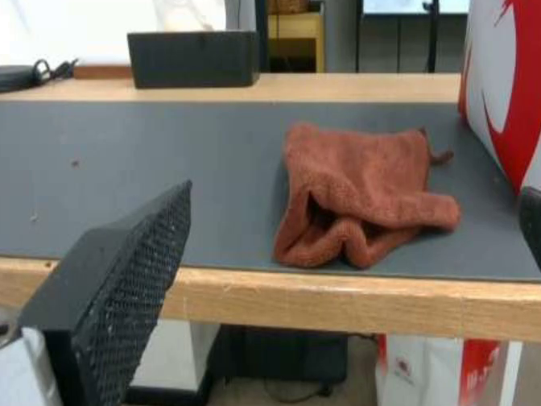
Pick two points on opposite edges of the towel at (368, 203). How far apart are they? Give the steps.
Real size: about 9.2 cm
Edge pixels: (365, 267), (372, 133)
Apparent size = sqrt((372 - 365)^2 + (267 - 133)^2) = 134 px
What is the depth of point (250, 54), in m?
0.752
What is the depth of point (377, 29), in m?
2.621
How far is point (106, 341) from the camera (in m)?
0.072
